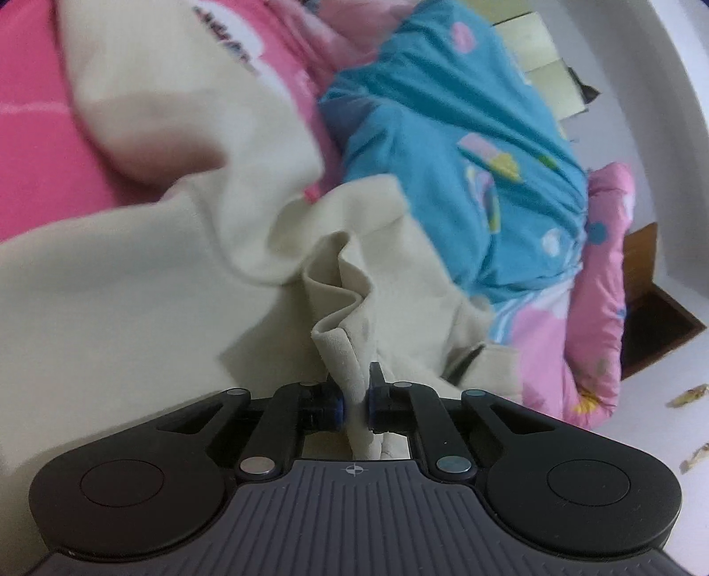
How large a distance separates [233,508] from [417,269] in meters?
0.230

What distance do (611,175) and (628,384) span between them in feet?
6.034

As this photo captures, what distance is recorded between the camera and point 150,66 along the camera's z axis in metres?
0.117

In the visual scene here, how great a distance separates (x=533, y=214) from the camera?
53.6 cm

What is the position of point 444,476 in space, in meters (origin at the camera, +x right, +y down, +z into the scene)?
(0.019, 0.039, 0.061)

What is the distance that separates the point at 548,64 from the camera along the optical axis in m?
1.427

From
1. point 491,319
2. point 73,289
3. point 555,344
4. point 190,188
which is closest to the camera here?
point 73,289

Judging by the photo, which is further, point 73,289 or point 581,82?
point 581,82

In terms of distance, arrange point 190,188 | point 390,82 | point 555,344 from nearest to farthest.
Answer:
point 190,188, point 390,82, point 555,344

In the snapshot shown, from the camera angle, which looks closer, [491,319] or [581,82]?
[491,319]

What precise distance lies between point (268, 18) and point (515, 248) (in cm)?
55.0

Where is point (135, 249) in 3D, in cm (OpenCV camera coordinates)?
(-5.8, -1.1, 7.4)

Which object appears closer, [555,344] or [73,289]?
[73,289]

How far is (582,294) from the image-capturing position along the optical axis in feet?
2.190

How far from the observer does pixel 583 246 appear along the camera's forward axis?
0.649 meters

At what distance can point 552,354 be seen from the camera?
20.26 inches

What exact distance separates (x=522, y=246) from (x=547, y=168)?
0.191m

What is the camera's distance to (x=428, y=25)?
0.395 metres

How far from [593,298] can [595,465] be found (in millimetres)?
788

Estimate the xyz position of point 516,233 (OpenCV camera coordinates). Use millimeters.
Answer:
(271, -100, 509)

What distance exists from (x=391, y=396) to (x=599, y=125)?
2.762 metres

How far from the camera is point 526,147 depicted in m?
0.512

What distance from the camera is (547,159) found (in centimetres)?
53.1
